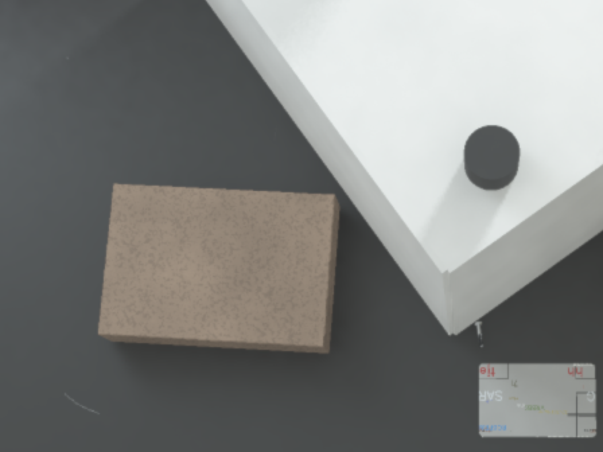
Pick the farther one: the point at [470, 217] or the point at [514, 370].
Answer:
the point at [514, 370]
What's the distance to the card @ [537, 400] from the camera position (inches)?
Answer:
about 40.5 in
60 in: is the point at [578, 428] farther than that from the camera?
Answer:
nope
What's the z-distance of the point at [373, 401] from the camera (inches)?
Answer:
about 41.1 in
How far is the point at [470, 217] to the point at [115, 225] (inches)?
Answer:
about 13.8 in
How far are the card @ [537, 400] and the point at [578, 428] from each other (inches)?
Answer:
about 1.4 in
